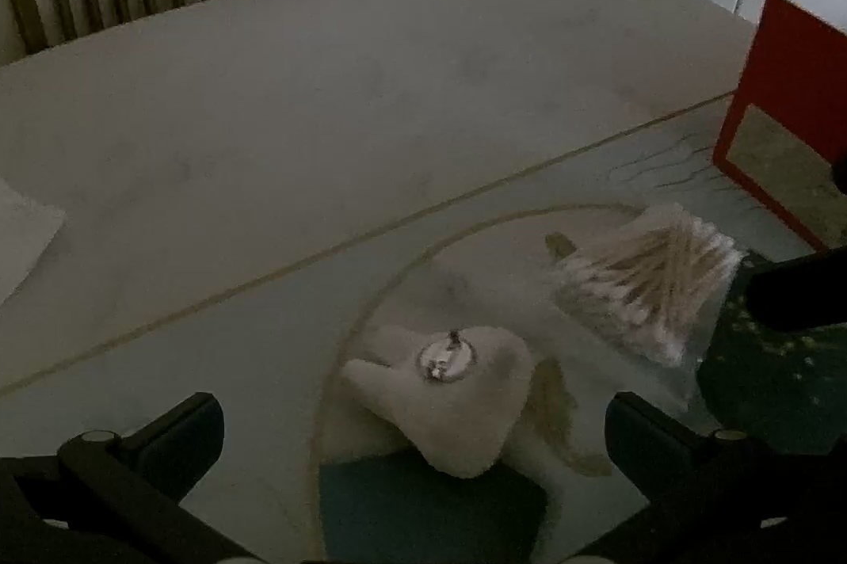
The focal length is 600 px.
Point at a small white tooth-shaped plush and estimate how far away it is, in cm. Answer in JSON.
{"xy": [446, 386], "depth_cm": 16.9}
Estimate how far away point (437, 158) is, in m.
0.289
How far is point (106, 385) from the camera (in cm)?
18.8
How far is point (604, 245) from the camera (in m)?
0.229
